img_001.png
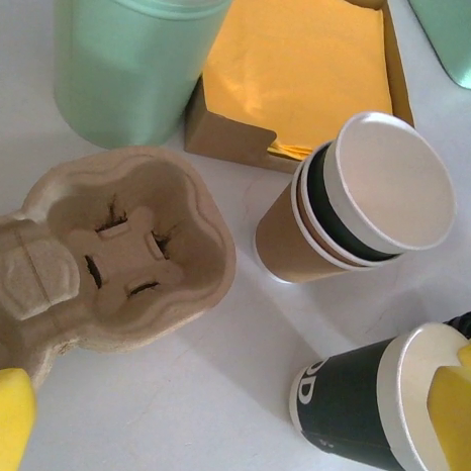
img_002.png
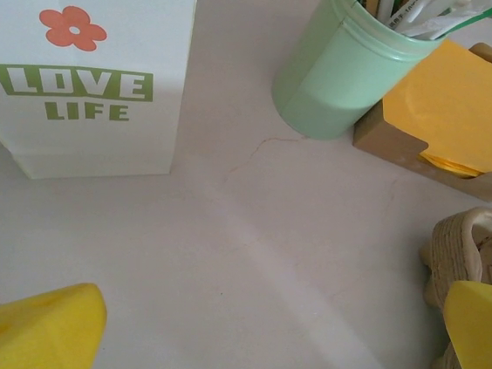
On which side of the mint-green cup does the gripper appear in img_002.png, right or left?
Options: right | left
left
